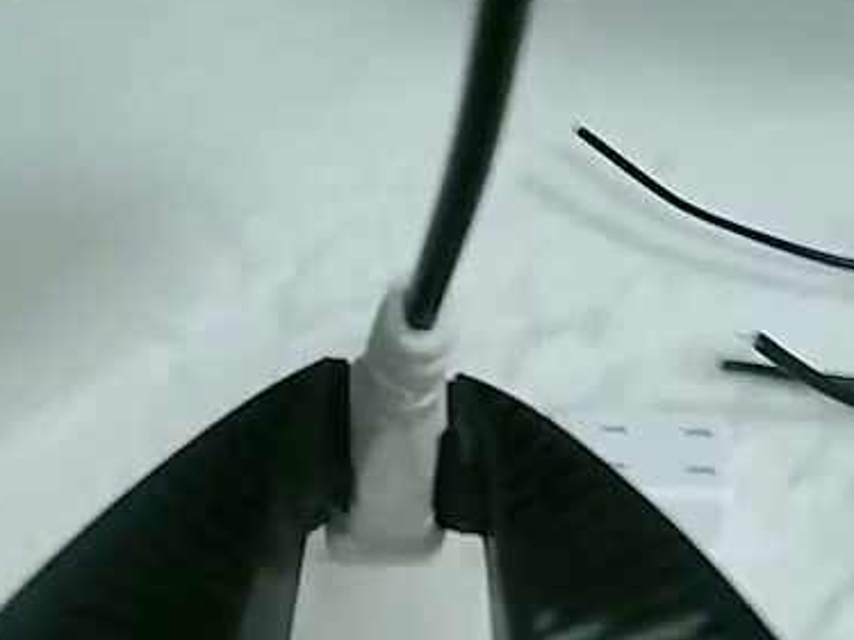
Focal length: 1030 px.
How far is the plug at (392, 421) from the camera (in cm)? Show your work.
Physical size ≈ 1.2 cm
Edge pixels: (351, 420), (447, 424)
Apparent size = √((447 − 351)² + (424 − 420)²) = 96 px
Depth = focal length × physical size / apparent size = 1030 × 1.2 / 96 = 12.9 cm
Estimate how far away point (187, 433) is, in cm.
30.6
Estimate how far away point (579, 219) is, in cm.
36.9
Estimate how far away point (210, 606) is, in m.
0.090
